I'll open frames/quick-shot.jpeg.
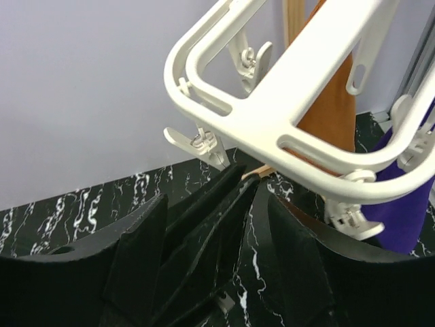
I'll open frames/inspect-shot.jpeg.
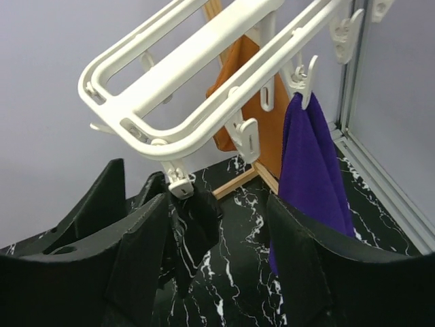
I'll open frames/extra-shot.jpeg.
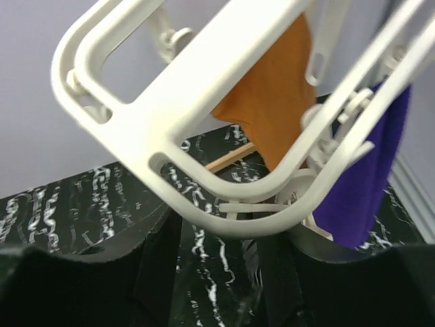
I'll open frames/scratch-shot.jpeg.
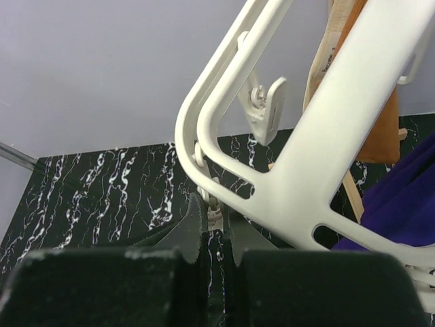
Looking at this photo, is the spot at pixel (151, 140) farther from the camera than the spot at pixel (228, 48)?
yep
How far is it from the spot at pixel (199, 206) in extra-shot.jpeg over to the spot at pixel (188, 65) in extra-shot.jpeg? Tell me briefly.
Best guess: 47.7 centimetres.
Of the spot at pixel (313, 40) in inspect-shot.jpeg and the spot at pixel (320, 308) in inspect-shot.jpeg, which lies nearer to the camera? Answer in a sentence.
I'd say the spot at pixel (320, 308) in inspect-shot.jpeg.
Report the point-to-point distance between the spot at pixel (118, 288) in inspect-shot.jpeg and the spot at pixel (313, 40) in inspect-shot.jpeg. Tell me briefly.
Straight line: 58.5 centimetres.
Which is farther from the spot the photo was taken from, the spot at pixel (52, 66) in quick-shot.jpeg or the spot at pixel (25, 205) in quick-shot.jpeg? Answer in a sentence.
The spot at pixel (25, 205) in quick-shot.jpeg sits farther back.
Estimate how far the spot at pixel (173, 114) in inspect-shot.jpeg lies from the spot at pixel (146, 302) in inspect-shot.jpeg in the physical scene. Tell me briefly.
50.0 centimetres
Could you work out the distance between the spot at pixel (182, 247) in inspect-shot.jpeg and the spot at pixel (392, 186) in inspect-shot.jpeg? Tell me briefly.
Somewhere around 55.1 centimetres.
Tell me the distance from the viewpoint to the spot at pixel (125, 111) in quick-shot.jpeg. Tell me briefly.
Looks like 52.0 centimetres.
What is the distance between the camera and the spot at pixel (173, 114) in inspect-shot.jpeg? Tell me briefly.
Somewhere near 57.2 centimetres.
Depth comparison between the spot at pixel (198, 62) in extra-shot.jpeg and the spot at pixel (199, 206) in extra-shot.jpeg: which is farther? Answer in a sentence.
My answer is the spot at pixel (199, 206) in extra-shot.jpeg.
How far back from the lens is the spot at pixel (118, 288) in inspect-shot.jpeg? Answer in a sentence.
The depth is 7.8 centimetres.
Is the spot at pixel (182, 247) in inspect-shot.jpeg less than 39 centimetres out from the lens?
yep
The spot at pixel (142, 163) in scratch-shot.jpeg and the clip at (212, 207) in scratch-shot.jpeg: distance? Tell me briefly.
Close to 62.1 centimetres.
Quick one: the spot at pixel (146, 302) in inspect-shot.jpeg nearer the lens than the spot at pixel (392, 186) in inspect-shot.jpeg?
yep
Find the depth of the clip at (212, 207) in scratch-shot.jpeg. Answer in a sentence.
It's about 13.0 centimetres away.
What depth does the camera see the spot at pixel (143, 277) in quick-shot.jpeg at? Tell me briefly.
About 10.4 centimetres.
